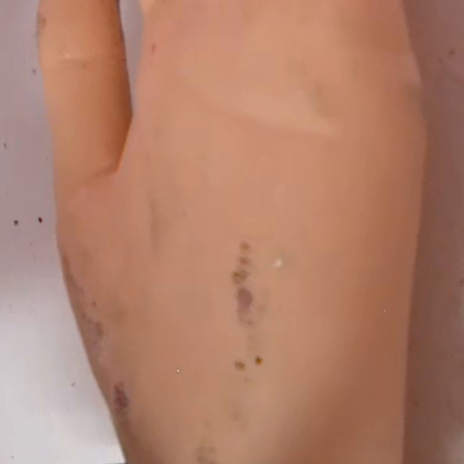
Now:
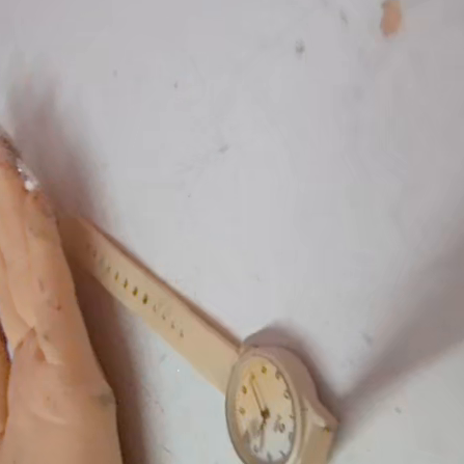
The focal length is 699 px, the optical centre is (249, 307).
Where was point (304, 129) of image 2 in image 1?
out of view
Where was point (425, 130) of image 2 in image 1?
out of view
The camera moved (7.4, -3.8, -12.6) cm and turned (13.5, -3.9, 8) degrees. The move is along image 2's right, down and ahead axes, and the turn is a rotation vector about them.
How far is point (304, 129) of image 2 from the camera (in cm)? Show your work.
Same point in image 1: out of view, so can't triangulate
Depth: about 16.8 cm
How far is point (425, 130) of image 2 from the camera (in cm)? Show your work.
Same point in image 1: out of view, so can't triangulate
Depth: about 14.2 cm
